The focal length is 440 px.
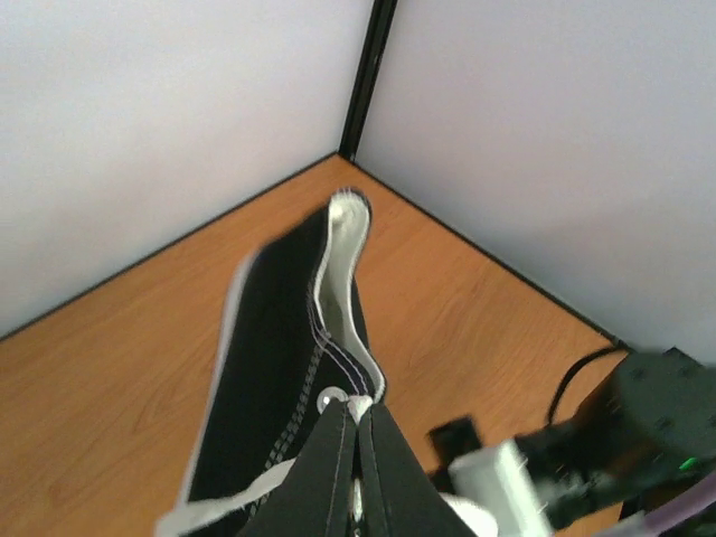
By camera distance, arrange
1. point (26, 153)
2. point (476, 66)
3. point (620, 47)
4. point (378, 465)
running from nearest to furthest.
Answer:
1. point (378, 465)
2. point (26, 153)
3. point (620, 47)
4. point (476, 66)

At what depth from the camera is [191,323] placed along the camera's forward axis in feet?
1.933

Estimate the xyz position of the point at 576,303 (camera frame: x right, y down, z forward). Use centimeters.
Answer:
(42.3, 6.2, 82.5)

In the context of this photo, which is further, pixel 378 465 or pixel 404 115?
pixel 404 115

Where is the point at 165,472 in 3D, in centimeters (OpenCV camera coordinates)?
(-20.4, 21.8, 46.9)

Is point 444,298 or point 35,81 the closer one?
point 35,81

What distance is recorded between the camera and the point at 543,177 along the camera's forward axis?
2.434ft

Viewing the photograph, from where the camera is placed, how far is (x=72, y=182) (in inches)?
19.24

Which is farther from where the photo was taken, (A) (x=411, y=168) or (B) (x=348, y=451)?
(A) (x=411, y=168)

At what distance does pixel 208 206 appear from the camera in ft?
2.339

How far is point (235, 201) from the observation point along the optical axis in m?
0.767

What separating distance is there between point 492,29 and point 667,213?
386 mm

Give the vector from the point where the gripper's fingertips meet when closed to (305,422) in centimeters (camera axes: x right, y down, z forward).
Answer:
(-1.6, 1.3, 4.1)

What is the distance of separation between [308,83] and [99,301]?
46.8 cm

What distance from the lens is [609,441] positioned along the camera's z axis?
0.238 m

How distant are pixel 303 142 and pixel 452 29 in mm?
320

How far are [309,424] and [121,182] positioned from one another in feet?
1.701

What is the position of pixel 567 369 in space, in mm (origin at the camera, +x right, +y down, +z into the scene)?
(333, 154, 676)

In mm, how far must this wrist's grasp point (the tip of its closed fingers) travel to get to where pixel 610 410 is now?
198

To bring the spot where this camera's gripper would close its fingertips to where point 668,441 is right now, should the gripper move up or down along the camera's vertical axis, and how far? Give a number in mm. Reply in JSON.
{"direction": "down", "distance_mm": 49}

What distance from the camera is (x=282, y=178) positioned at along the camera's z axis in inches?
33.21

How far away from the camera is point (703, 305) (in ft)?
2.271

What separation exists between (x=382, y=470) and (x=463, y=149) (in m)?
0.806

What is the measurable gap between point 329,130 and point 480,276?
415 millimetres

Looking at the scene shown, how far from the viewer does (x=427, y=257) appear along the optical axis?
768 mm

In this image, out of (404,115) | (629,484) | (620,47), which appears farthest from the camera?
(404,115)

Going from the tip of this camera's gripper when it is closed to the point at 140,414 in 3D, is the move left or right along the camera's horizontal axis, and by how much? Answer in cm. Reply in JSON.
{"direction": "left", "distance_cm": 24.7}
